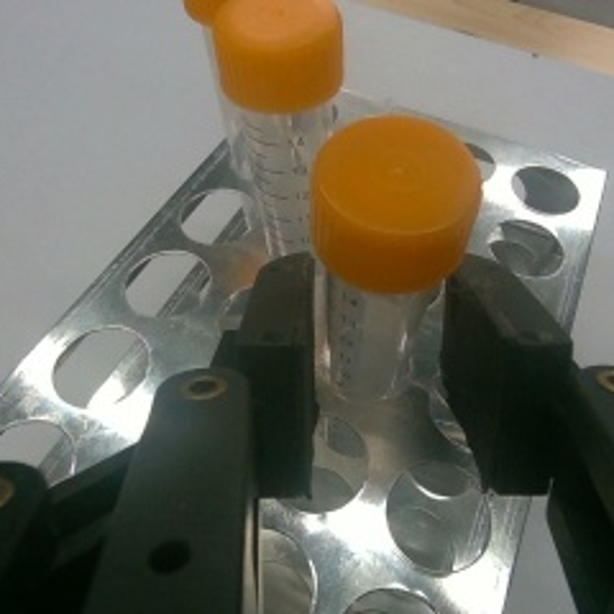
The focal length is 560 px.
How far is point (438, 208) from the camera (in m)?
0.06
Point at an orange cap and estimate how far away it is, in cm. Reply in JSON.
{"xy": [395, 180], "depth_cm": 6.4}
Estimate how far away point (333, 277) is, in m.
0.07
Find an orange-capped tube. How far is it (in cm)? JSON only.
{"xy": [277, 37], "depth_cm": 8.3}
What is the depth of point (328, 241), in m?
0.06
